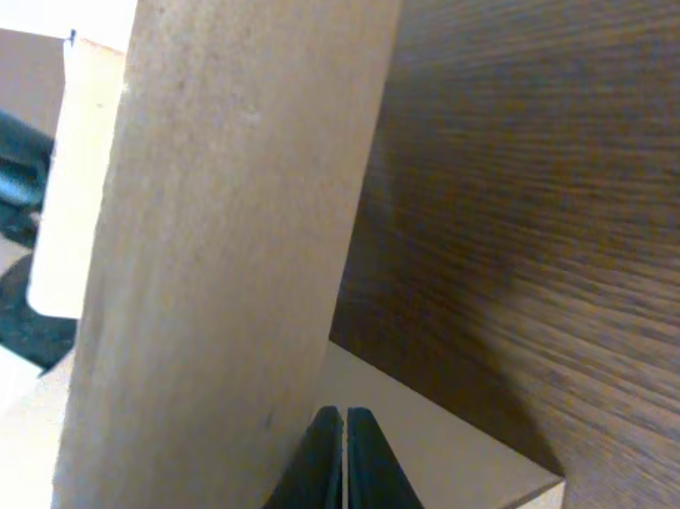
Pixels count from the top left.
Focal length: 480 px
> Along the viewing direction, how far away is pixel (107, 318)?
8.0 cm.
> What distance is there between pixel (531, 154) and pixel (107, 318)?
12.5 cm.
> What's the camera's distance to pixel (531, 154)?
14.6 cm.
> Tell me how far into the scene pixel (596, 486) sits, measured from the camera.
13.5 cm.
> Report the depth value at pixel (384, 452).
7.2 cm.
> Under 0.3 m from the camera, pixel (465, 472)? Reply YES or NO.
YES.
